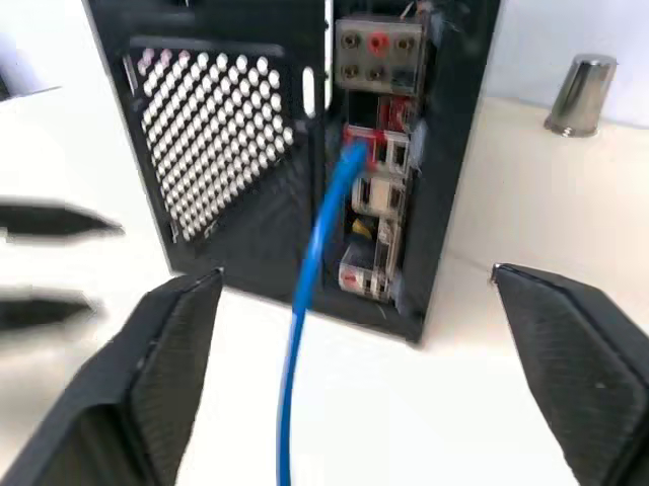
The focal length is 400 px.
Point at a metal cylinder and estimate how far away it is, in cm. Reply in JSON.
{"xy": [580, 93], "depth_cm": 44.4}
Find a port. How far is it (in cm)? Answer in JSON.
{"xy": [365, 141], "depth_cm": 19.0}
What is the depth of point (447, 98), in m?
0.17
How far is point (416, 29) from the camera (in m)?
0.16
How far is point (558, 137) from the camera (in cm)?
46.9
